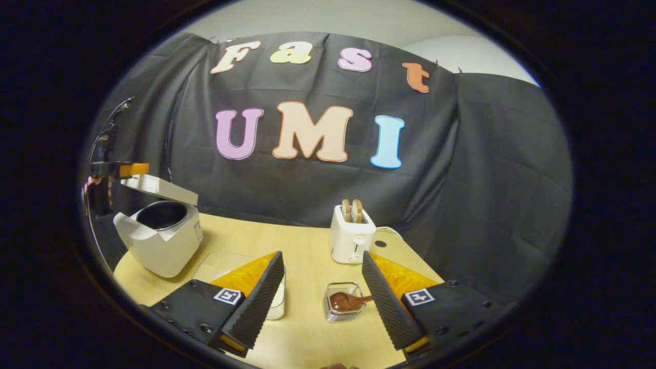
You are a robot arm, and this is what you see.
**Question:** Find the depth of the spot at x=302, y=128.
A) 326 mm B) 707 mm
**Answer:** B) 707 mm

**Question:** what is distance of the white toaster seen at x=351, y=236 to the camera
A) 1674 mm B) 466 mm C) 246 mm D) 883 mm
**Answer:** B) 466 mm

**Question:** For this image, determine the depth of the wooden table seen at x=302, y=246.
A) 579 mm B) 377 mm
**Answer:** A) 579 mm

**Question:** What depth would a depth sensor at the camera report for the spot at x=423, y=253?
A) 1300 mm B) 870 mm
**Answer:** B) 870 mm

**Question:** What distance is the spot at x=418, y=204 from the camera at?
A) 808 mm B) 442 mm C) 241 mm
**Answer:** A) 808 mm

